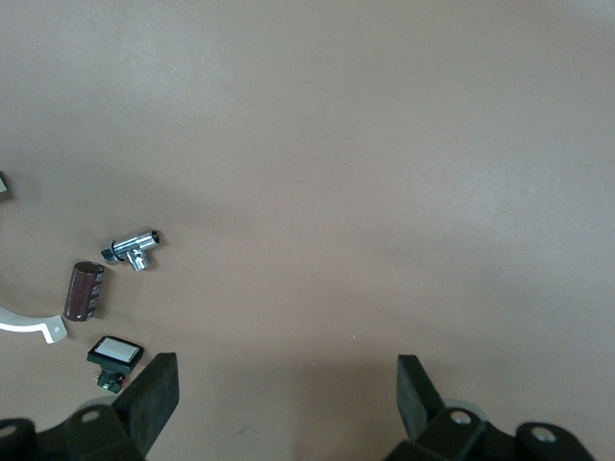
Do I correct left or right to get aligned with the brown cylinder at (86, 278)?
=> left
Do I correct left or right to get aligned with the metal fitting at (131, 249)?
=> left
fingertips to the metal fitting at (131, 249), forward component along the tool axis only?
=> 233 mm
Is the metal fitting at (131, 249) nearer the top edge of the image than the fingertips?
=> yes
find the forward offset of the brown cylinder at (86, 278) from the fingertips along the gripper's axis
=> 231 mm
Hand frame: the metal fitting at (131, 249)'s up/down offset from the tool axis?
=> up 26 mm
